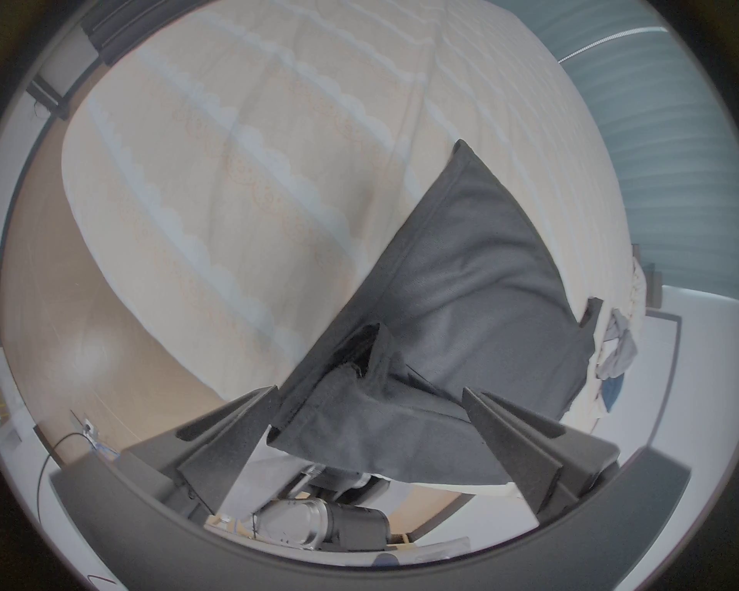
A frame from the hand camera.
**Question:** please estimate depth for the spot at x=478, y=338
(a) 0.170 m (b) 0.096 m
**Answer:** a

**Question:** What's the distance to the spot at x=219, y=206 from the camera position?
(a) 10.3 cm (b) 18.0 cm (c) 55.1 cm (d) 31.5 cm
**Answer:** a

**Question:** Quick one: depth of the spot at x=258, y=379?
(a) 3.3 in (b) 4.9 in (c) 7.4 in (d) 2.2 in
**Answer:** b

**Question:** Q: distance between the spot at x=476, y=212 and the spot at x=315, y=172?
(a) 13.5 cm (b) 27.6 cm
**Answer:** a

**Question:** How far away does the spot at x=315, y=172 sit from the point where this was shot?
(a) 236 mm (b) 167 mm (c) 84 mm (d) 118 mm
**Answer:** d

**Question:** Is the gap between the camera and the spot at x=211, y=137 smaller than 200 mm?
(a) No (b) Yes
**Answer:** b

